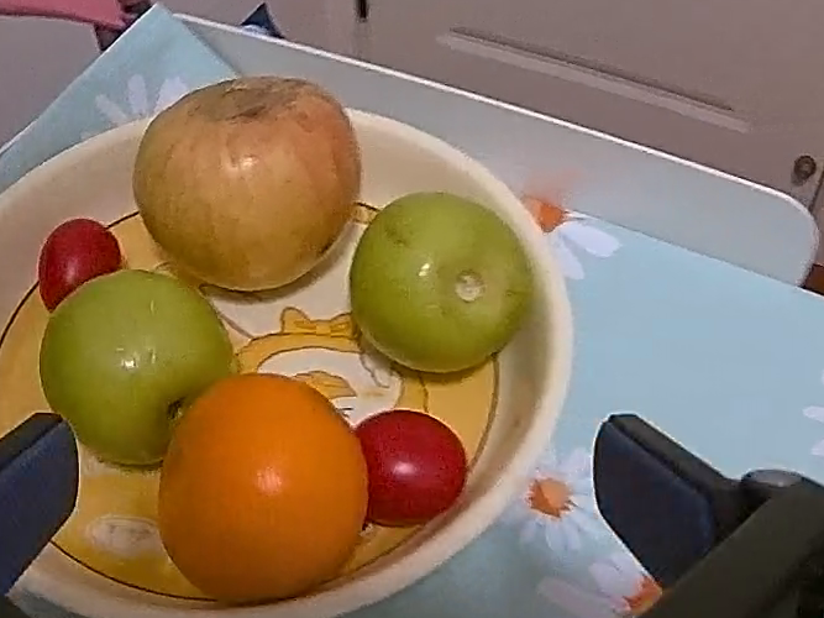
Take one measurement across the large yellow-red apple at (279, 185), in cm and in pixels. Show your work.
Physical span ≈ 7.2 cm
Endpoints: (132, 185), (361, 185)
Span in the image = 361 − 132 = 229 px
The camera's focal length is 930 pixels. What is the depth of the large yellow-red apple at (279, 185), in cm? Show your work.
Depth = focal length × physical span ÷ span in the image = 930 × 7.2 ÷ 229 = 29.2 cm
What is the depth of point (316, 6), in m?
1.470
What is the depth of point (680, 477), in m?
0.107
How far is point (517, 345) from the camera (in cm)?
27.2
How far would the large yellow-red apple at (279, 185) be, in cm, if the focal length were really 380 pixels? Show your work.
Depth = focal length × physical span ÷ span in the image = 380 × 7.2 ÷ 229 = 11.9 cm
